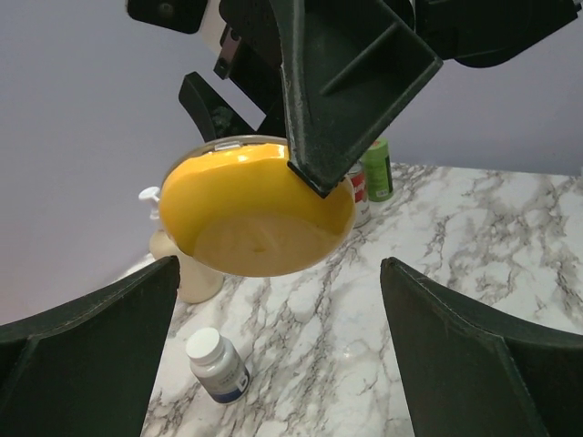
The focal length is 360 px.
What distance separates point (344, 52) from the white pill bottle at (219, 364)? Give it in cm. Best guess: 33.8 cm.
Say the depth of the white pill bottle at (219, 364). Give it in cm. Somewhere near 37.5 cm.
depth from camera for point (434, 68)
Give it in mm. Maybe 133 mm.
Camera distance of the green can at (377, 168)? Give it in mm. Its depth is about 615 mm.
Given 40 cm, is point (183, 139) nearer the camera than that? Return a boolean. False
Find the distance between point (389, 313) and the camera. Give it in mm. Its depth is about 138 mm.
